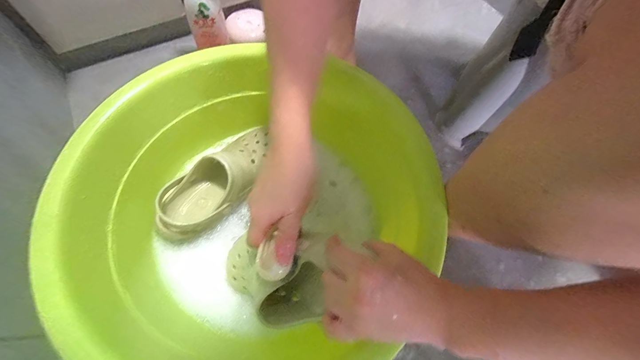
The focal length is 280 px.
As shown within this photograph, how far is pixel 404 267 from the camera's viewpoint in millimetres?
253

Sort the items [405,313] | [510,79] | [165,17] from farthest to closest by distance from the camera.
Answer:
[165,17] > [510,79] > [405,313]

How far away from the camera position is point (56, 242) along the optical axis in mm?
308

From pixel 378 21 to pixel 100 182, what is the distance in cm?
72.9

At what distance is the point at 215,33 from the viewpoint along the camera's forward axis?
1.968 feet

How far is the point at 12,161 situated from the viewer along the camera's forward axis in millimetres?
511

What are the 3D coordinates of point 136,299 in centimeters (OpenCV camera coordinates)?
(-23.2, 15.0, 35.9)

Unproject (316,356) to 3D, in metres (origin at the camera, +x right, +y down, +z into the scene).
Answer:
(-0.004, 0.183, 0.294)

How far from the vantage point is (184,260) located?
473 mm

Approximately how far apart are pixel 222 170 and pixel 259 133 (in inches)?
3.71

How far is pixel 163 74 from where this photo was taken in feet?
1.36

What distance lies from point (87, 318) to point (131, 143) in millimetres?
228

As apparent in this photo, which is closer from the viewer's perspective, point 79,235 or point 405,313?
point 405,313

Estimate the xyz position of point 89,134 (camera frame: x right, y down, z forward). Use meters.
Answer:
(-0.293, -0.058, 0.363)

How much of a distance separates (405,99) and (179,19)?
0.57 meters

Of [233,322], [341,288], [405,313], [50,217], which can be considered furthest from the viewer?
[233,322]

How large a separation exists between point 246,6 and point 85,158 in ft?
1.86

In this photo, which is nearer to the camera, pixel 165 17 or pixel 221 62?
pixel 221 62

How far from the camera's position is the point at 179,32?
700 mm

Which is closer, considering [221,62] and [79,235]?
[79,235]

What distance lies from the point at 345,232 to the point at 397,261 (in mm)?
217

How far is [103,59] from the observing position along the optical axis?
2.196ft

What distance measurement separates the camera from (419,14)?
0.79 meters
